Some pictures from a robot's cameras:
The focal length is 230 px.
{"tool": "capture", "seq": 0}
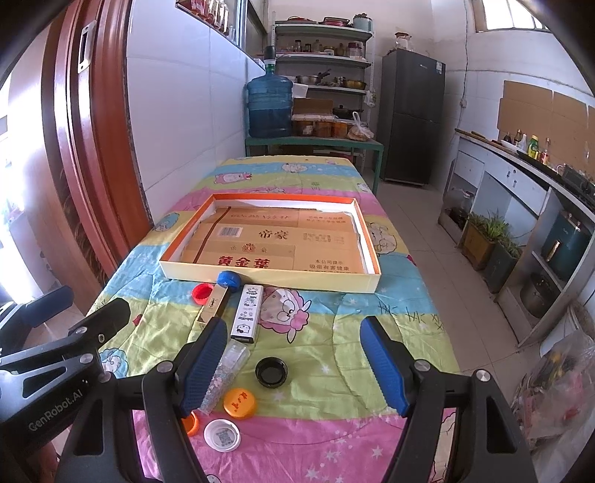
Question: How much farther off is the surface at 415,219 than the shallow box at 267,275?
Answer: I'd say 1305 mm.

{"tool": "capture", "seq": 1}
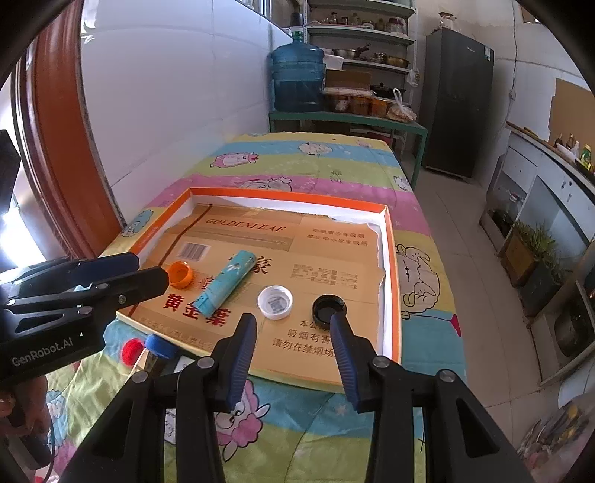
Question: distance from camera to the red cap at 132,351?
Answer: Roughly 164 mm.

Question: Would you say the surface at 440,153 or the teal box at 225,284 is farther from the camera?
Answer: The more distant is the surface at 440,153.

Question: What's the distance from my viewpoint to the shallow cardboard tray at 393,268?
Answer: I'd estimate 209 mm.

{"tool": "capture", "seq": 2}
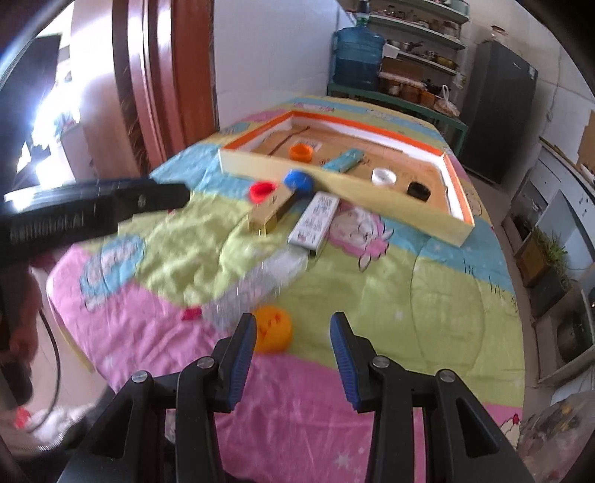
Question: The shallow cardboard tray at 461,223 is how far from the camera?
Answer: Maybe 182 mm.

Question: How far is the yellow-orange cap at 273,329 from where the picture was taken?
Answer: That's 129 mm.

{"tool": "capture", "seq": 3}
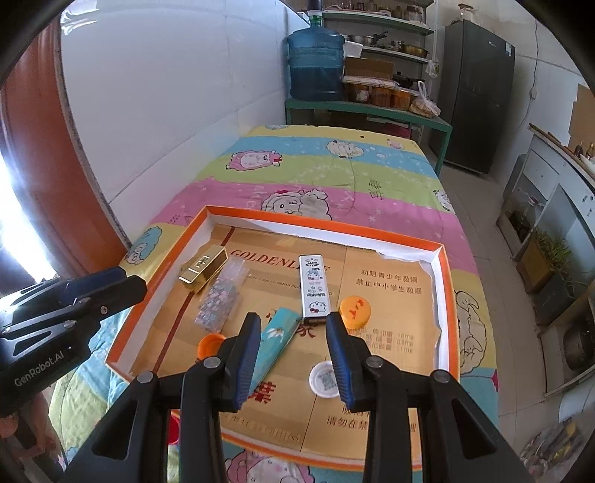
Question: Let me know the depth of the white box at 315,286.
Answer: Roughly 212 mm from the viewpoint.

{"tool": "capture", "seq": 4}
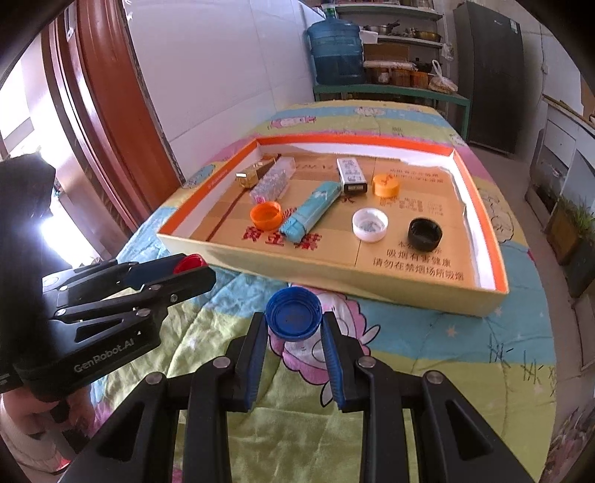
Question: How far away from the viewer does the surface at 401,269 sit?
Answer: I'd say 162 mm.

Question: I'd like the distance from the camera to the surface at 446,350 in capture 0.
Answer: It's 211 mm away.

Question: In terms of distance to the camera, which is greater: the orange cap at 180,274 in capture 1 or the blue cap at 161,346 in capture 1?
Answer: The orange cap lies farther out.

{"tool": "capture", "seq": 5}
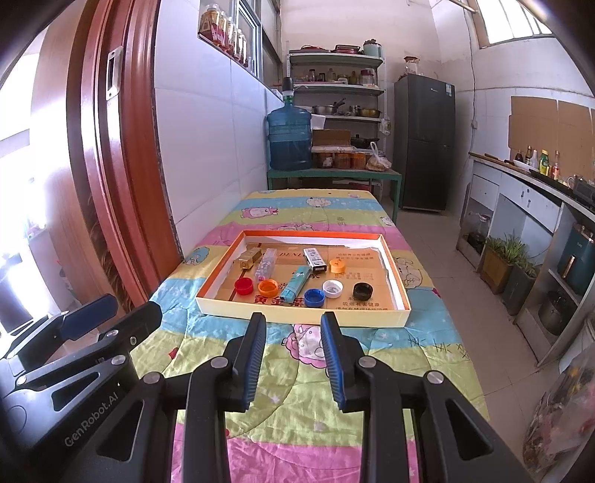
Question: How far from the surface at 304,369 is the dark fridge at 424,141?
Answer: The distance is about 2384 mm.

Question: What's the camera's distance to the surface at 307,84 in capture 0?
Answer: About 1785 mm from the camera.

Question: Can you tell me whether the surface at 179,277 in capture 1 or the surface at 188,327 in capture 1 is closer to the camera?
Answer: Looks like the surface at 188,327 in capture 1.

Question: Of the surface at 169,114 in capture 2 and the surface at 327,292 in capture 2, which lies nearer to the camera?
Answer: Should be the surface at 327,292 in capture 2.

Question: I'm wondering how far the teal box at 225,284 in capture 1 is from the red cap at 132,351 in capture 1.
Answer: It comes to 119 mm.

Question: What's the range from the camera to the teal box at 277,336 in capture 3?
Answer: 181 mm, roughly.

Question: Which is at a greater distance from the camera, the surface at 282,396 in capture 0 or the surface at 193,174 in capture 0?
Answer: the surface at 193,174 in capture 0

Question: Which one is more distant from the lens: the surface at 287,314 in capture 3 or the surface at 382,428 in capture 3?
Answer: I'd go with the surface at 287,314 in capture 3.

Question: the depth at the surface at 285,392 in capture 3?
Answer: Roughly 163 mm from the viewpoint.

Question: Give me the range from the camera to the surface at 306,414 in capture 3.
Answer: It's about 151 mm away.

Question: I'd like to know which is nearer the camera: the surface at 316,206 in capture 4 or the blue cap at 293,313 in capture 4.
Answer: Should be the blue cap at 293,313 in capture 4.

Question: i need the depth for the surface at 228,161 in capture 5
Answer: Its depth is about 702 mm.

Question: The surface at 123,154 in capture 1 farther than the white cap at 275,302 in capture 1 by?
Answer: I'd say 80 mm.

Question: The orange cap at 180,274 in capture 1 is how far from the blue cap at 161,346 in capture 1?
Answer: Around 95 mm, point to point.

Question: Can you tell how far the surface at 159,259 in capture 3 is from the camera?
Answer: About 261 mm from the camera.

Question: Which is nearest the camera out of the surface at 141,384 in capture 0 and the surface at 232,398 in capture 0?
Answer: The surface at 141,384 in capture 0 is closer.

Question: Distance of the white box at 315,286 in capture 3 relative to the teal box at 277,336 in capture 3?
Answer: ~60 mm

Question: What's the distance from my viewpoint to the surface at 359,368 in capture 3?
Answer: The camera is 76 mm from the surface at 359,368 in capture 3.

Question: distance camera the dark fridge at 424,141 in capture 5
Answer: It's roughly 1781 mm from the lens.

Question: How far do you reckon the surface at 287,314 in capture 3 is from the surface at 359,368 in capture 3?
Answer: That's roughly 122 mm.

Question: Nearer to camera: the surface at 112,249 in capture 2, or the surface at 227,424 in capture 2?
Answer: Closer: the surface at 227,424 in capture 2

